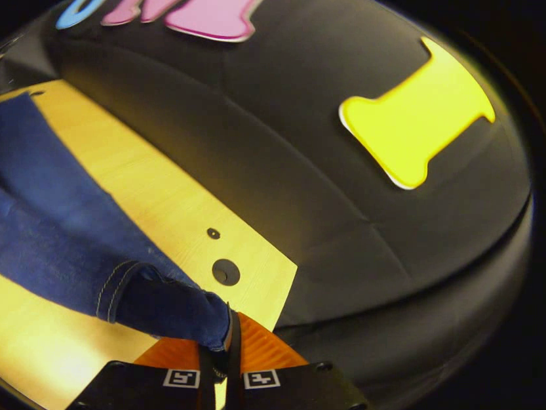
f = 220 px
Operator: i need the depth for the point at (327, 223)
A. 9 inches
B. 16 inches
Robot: B
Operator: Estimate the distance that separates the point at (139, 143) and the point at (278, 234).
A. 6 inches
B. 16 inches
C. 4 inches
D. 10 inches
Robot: B
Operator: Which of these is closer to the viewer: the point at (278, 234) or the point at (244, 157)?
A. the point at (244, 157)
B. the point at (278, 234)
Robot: A
